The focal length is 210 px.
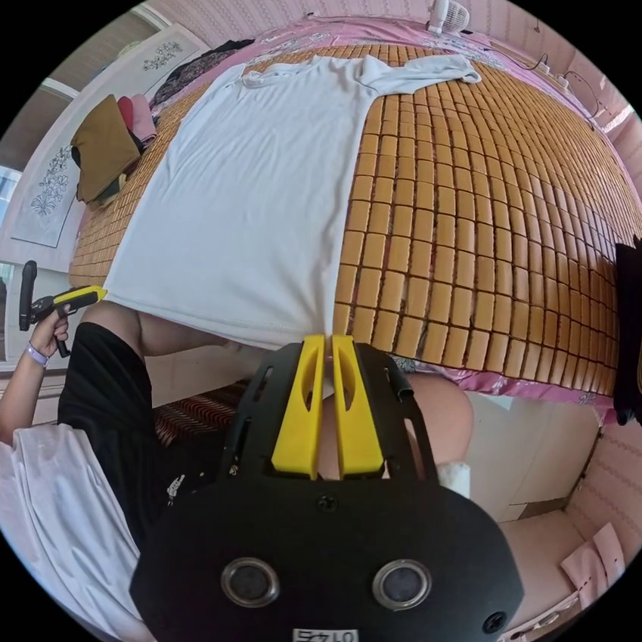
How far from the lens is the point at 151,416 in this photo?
30.1 centimetres

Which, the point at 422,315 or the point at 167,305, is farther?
the point at 167,305

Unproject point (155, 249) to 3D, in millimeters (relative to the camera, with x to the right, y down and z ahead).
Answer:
(-299, -132, 306)

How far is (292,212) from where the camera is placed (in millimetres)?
237

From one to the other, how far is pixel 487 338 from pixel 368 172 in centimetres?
23.4

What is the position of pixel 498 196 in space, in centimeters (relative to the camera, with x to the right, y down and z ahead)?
(21.7, -16.0, 18.0)

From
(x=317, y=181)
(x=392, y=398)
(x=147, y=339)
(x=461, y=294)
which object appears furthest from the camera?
(x=147, y=339)

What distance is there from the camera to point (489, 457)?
568 millimetres

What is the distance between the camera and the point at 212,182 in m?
0.28

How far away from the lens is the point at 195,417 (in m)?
0.38

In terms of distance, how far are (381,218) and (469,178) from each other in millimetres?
137

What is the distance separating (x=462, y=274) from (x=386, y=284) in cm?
8.4

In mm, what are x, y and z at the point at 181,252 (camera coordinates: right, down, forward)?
(-216, -109, 282)

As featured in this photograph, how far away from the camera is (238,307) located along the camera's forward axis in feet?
0.80

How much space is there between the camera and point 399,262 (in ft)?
0.68

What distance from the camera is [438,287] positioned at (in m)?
0.20

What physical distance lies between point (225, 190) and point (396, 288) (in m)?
0.29

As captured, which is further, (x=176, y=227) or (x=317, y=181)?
(x=176, y=227)

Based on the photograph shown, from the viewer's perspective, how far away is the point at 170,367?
106.1cm

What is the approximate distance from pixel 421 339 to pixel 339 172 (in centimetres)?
21.9

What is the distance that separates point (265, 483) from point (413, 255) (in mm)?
224

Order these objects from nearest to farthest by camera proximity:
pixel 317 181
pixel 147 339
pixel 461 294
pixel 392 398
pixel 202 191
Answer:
pixel 392 398 → pixel 461 294 → pixel 317 181 → pixel 202 191 → pixel 147 339

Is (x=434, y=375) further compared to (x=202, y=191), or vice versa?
(x=202, y=191)
